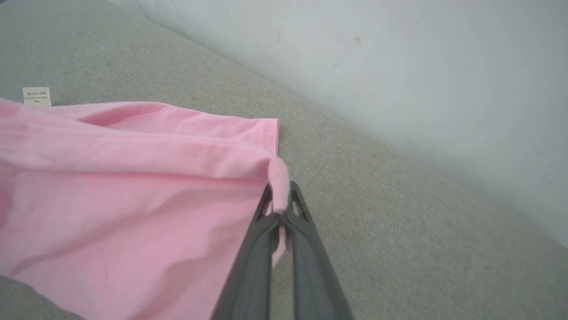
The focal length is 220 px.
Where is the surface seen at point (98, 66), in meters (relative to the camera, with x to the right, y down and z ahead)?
(-0.255, -0.130, 0.294)

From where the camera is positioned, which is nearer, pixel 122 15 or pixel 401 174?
pixel 401 174

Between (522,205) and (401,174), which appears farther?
(522,205)

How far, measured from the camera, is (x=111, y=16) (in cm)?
37.7

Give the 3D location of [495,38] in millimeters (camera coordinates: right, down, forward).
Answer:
(207, -117, 201)

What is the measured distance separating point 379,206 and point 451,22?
0.200 m

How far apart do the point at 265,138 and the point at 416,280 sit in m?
0.207

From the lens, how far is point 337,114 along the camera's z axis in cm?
40.6

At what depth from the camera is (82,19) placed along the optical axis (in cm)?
36.0

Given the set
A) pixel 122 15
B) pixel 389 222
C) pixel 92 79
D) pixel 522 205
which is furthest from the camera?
pixel 122 15

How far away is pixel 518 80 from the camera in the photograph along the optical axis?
0.702 feet

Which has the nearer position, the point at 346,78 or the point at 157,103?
the point at 157,103

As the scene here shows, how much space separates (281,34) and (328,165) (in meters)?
0.229

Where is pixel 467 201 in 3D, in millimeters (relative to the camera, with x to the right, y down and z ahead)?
(219, 50, 252)

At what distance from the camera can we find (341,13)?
0.266 m

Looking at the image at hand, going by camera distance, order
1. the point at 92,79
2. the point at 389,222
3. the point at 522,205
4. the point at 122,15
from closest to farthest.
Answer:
the point at 389,222 < the point at 92,79 < the point at 522,205 < the point at 122,15

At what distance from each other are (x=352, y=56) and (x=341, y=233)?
0.237m

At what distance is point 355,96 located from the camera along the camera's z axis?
35.3cm

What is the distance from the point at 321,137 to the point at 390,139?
17.7 centimetres

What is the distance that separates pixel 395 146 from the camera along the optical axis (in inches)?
15.22

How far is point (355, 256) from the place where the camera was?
0.202 m

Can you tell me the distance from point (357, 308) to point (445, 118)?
0.882 ft

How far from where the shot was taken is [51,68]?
0.286 meters
